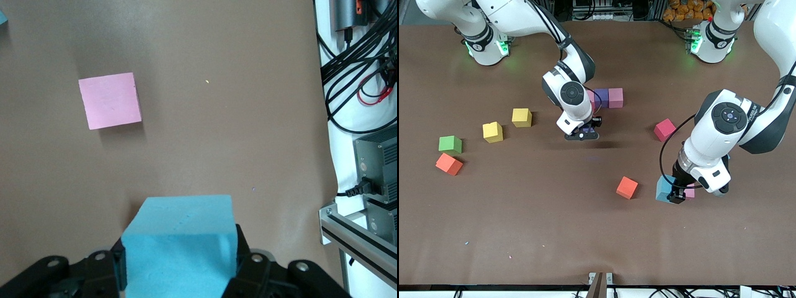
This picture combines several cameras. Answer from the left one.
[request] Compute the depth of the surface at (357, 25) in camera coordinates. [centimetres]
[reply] Its depth is about 39.1 cm.
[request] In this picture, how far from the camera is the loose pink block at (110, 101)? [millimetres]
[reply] It's roughly 285 mm from the lens.
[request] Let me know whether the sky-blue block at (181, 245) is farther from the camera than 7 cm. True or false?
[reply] True.
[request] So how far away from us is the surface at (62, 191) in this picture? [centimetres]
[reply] Around 35.0 cm.
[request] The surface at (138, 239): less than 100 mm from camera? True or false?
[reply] False.
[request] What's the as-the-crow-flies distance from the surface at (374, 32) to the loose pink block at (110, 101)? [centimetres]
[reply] About 40.4 cm apart.
